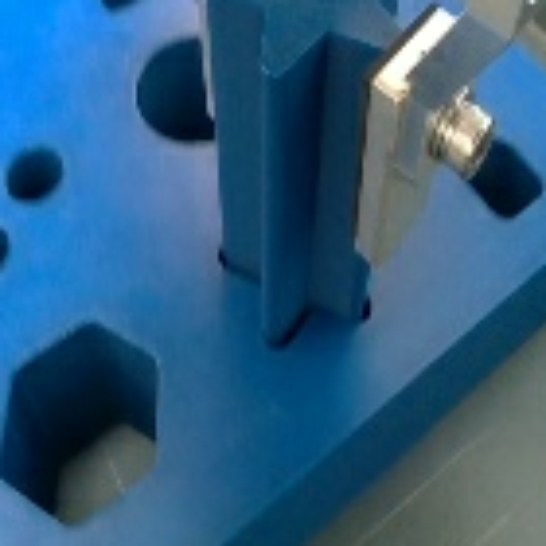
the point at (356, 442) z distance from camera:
0.164 m
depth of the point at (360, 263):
0.142 m
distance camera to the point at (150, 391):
0.179 m
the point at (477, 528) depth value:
0.196 m
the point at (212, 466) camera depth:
0.152 m
